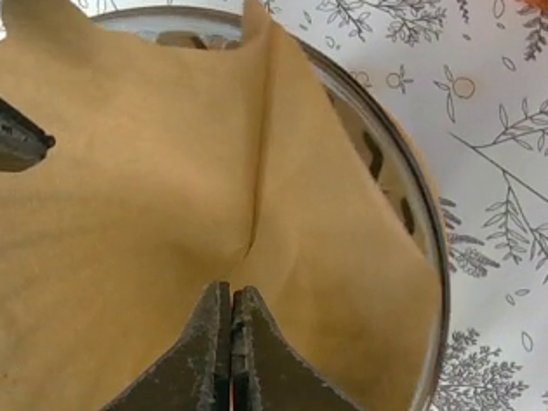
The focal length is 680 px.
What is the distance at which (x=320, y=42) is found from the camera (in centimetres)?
28.5

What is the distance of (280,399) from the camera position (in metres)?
0.085

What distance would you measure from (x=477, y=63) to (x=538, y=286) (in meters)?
0.092

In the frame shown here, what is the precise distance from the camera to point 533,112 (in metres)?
0.273

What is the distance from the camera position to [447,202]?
279 millimetres

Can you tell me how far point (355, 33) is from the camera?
0.928 ft

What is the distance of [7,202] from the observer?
0.138 metres

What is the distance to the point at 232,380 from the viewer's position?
0.096m

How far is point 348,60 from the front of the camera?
0.284m

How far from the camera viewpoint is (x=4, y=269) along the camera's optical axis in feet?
0.459

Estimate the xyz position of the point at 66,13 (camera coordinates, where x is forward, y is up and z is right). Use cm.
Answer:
(14.0, 4.0, -4.3)

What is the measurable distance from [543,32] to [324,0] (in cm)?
8.7

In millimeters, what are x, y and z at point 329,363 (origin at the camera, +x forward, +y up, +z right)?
(134, -31, 11)

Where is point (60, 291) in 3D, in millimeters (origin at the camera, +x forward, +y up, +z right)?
(146, -19, -47)

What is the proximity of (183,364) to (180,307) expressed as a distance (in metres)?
0.057
